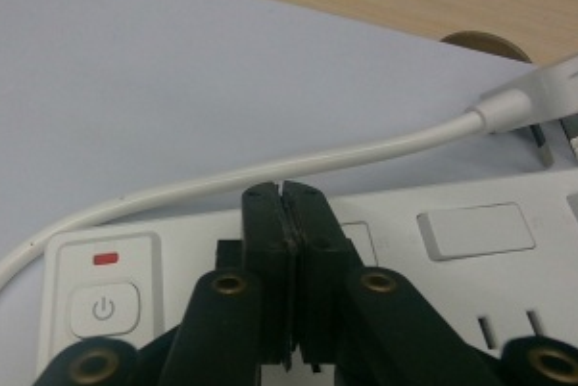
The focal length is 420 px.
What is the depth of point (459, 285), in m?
0.109
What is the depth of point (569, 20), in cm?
21.3
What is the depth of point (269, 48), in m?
0.182
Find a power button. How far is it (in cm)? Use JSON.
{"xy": [104, 313], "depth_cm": 10.8}
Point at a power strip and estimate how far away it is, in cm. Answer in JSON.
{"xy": [519, 248], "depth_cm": 11.2}
